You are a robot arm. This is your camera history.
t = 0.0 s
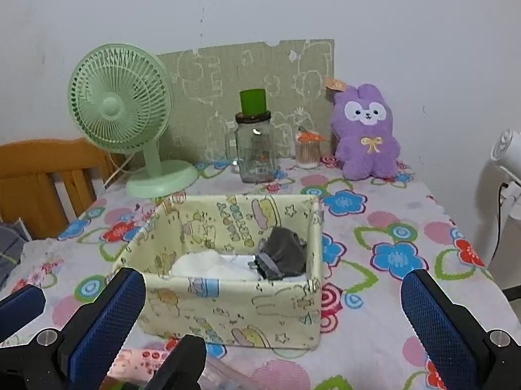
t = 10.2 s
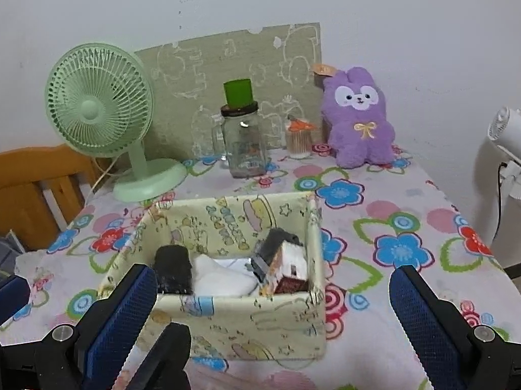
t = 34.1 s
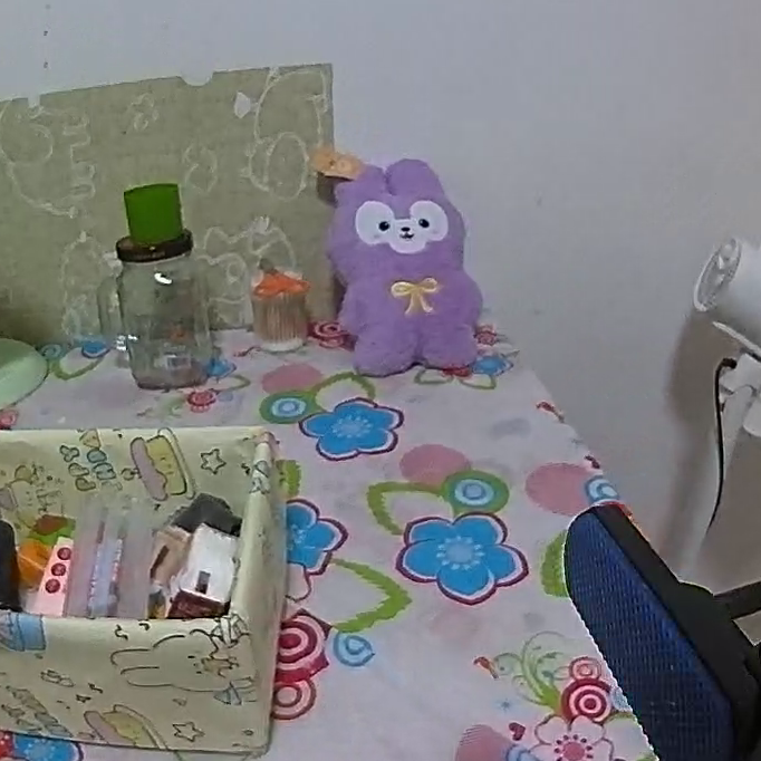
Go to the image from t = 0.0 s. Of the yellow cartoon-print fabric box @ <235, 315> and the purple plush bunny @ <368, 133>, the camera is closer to the yellow cartoon-print fabric box.
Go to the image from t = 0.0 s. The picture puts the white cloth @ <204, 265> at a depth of 0.358 meters.
